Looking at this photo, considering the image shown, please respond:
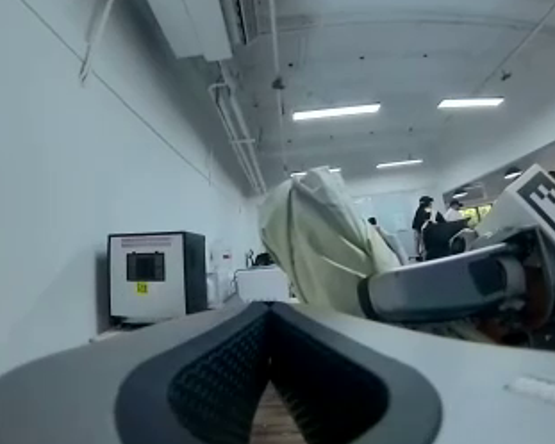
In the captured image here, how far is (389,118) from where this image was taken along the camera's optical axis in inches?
192.55

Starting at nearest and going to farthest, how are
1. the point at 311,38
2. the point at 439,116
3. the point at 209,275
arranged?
the point at 209,275
the point at 311,38
the point at 439,116

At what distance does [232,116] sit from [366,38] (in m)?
2.052

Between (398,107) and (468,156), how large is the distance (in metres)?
1.971

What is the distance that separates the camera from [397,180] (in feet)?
18.260

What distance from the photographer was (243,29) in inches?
73.47

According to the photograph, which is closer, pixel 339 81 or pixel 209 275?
pixel 209 275

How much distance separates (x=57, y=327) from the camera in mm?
912

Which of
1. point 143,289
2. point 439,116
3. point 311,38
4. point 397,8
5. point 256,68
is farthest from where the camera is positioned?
point 439,116

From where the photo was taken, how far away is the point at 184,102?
2.811 meters

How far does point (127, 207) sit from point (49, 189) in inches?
25.58

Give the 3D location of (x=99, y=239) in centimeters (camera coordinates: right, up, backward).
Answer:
(-92.8, -12.4, -126.2)

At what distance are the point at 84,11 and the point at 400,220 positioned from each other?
5.900 meters

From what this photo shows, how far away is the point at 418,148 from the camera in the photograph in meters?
5.440

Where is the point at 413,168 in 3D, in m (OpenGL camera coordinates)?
(3.006, 1.099, -5.501)

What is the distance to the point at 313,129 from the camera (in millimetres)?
5206

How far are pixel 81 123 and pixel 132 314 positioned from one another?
97.6cm

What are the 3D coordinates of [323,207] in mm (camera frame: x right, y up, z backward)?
(35, 10, -204)

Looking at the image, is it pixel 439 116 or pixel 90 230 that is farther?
pixel 439 116

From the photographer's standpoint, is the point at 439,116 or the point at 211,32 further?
the point at 439,116

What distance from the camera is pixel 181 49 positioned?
1926mm

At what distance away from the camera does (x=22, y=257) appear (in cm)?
77.3

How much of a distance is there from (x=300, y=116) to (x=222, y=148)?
1.674 meters
